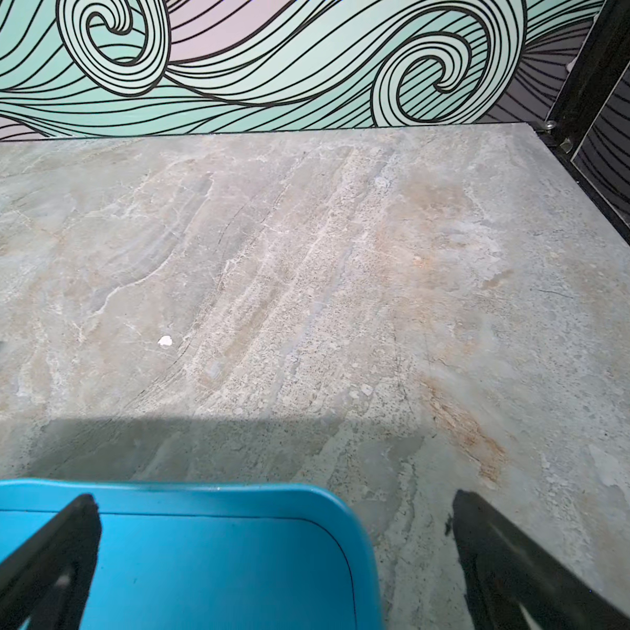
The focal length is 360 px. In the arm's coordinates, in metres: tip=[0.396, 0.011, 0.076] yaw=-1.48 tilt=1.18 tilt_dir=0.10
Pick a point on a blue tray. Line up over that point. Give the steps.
Blue tray: at (212, 556)
Spot straight below the gripper: (274, 557)
Gap right in the picture ≈ -0.026 m
Gap up in the picture ≈ 0.000 m
Picture right, in the arm's axes = (cos(yaw), sin(yaw)) = (cos(-1.48), sin(-1.48)) = (0.091, -0.996)
Picture up, in the arm's axes = (-sin(yaw), cos(yaw)) = (0.996, 0.091)
Move = gap right · picture right + gap up · picture up = -0.026 · (0.091, -0.996) + 0.000 · (0.996, 0.091) = (-0.002, 0.026) m
Target = tip + move = (0.396, 0.011) + (-0.002, 0.026) = (0.394, 0.037) m
Length of the move = √((-0.002)² + 0.026²) = 0.026 m
Already lined up (within 0.02 m)? 0.026 ≥ 0.02, so no
